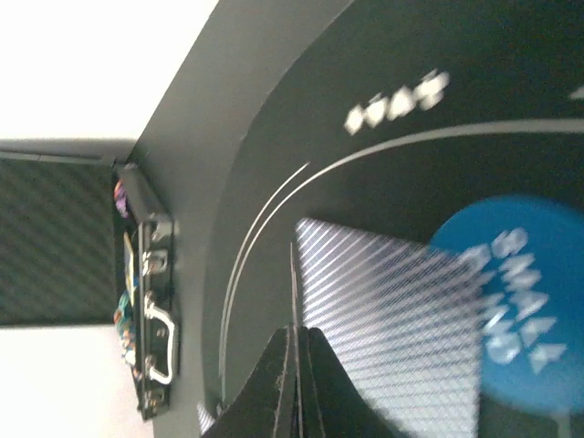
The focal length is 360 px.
(1) Looking at this photo, what's the depth of the spot at x=488, y=126? Use metres. Return JSON.
Solution: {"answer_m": 0.088}
(2) If I'm looking through this camera, how far away is the spot at x=22, y=191? Use metres. Return JSON.
Solution: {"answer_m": 0.495}
(3) which is deeper the face-down card @ x=383, y=319 or the blue disc @ x=511, y=301
Return JSON.
Solution: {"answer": "face-down card"}
(4) the depth at the black case @ x=146, y=301? Use metres. Return JSON.
Solution: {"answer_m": 0.394}
(5) How far into the scene is the spot at x=430, y=395, counting from the camera? Use metres. Return JSON.
Solution: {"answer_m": 0.104}
(6) What's the distance to the spot at x=63, y=310 from the camera position? Use metres. Return JSON.
Solution: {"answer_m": 0.597}
(7) Between the spot at x=510, y=112 and the spot at x=139, y=311, how much farther out is the latter? Use metres. Return JSON.
Solution: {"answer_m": 0.322}
(8) Estimate the camera's range to the spot at x=434, y=159. Use metres. Return JSON.
Solution: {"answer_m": 0.102}
